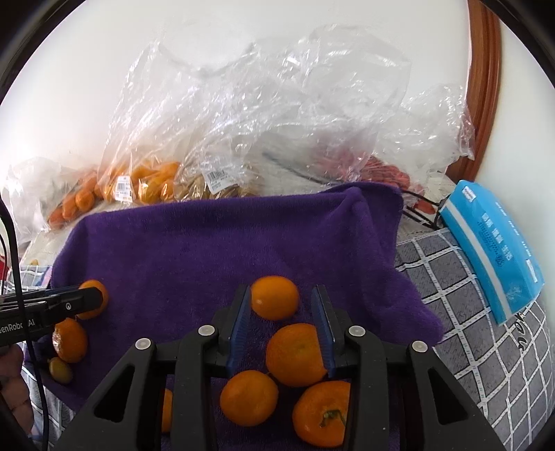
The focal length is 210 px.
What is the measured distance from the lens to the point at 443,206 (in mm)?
199

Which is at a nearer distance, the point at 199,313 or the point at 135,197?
the point at 199,313

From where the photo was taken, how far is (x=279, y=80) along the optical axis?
165mm

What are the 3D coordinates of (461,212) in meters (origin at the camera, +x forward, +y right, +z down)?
(0.169, 0.196, -0.026)

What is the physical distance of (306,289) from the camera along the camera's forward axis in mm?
158

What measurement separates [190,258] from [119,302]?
3.30 inches

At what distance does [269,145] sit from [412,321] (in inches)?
7.72

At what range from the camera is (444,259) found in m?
0.167

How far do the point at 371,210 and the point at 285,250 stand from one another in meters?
0.089

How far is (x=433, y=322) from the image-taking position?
0.309 ft

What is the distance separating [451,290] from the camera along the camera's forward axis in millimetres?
147

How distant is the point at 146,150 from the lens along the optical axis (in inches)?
9.23

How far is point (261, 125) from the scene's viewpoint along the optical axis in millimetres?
190

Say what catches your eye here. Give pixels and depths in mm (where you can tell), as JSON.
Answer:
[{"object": "grey checked cloth", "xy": [468, 340]}, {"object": "blue tissue pack", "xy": [493, 250]}, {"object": "small orange", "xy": [275, 297], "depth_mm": 132}]

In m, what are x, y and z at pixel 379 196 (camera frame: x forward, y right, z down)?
(0.193, 0.097, -0.039)

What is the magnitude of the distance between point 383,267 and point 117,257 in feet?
0.830

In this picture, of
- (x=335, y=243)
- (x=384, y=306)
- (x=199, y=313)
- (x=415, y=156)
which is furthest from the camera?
(x=415, y=156)
